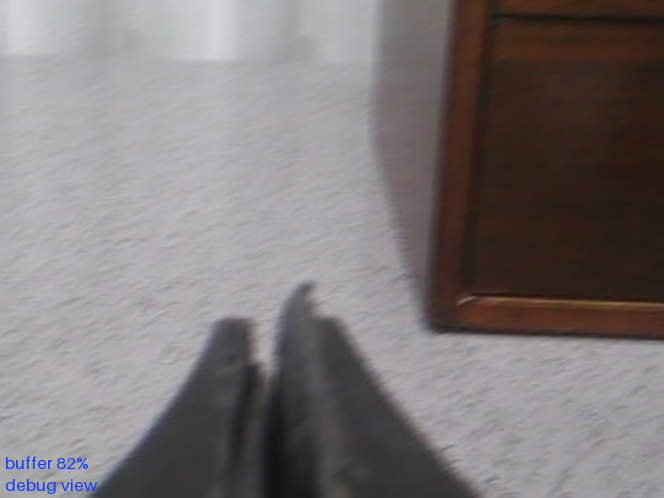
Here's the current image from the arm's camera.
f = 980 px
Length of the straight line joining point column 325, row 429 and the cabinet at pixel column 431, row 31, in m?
About 0.291 meters.
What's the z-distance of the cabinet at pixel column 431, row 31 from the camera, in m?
0.364 meters.
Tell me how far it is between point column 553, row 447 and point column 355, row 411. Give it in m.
roughly 0.218 meters
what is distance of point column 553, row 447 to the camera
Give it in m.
About 0.301 meters.
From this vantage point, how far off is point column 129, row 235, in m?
The camera is 0.433 meters from point column 129, row 235.
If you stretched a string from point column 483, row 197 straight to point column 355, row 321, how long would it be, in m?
Roughly 0.067 meters in a straight line.
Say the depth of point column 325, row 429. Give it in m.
Around 0.093 meters.
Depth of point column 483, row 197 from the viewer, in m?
That's 0.342 meters.
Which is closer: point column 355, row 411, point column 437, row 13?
I'd say point column 355, row 411.
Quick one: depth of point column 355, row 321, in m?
Point column 355, row 321 sits about 0.367 meters away.
